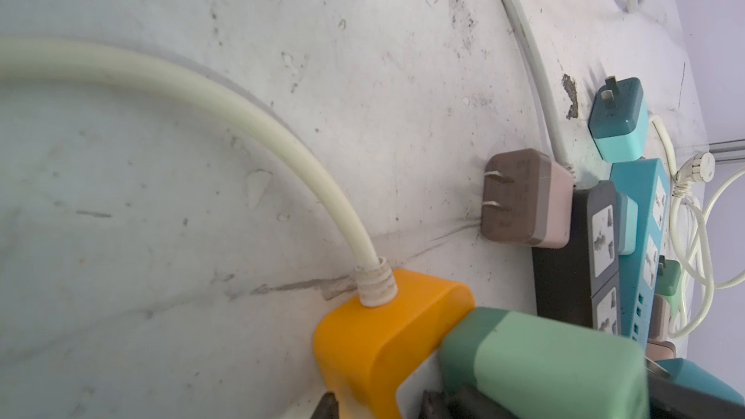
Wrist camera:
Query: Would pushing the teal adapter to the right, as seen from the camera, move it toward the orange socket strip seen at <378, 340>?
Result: no
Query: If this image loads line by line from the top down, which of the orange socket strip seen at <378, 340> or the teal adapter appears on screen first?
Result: the teal adapter
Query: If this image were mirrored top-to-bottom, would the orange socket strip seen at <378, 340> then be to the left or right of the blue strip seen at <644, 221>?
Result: left
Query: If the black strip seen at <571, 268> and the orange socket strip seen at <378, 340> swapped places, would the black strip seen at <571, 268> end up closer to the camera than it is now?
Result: yes
